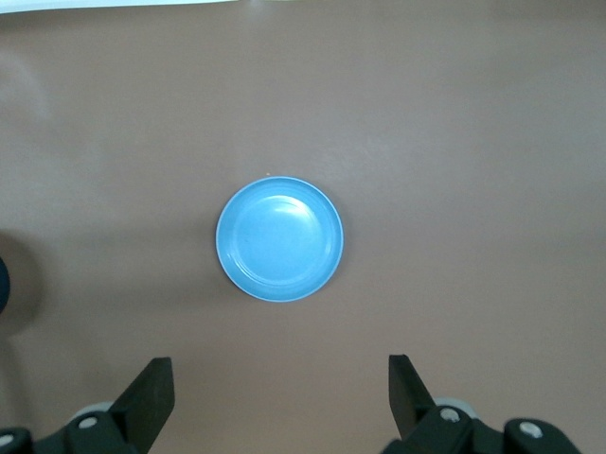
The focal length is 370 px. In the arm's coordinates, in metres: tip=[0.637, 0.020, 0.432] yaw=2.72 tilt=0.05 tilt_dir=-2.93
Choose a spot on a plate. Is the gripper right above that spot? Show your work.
Plate: pixel (278, 227)
Going straight down, the gripper lands at: (285, 243)
Gap right in the image ≈ -0.010 m
Gap up in the image ≈ 0.025 m
Image right, in the arm's axes = (cos(yaw), sin(yaw)) = (cos(2.72), sin(2.72)) = (-0.912, 0.409)
Image up, in the arm's axes = (-sin(yaw), cos(yaw)) = (-0.409, -0.912)
Move = gap right × image right + gap up × image up = -0.010 × (-0.912, 0.409) + 0.025 × (-0.409, -0.912) = (-0.001, -0.027) m
New position = tip + move = (0.637, 0.020) + (-0.001, -0.027) = (0.636, -0.007) m
Length of the move = √((-0.001)² + (-0.027)²) = 0.027 m
Lined up (within 0.02 m)? 0.027 ≥ 0.02, so no
